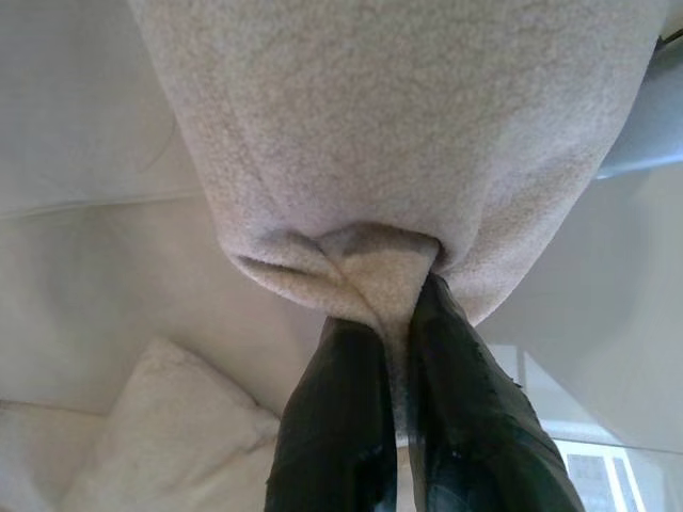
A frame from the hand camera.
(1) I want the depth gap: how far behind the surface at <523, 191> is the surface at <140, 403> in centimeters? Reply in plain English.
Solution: Depth difference is 35.1 cm.
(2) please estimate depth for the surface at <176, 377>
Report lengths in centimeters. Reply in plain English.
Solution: Approximately 41.8 cm.
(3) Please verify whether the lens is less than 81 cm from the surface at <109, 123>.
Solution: yep
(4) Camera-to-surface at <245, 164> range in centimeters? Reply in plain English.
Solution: Its depth is about 6.5 cm.
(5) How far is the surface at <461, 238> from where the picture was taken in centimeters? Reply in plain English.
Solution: 7.8 cm, roughly.
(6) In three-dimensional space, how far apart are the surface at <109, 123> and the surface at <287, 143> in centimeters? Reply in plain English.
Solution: The distance is about 38.6 cm.
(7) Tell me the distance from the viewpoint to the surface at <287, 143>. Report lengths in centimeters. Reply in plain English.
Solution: The surface at <287, 143> sits about 6.1 cm away.
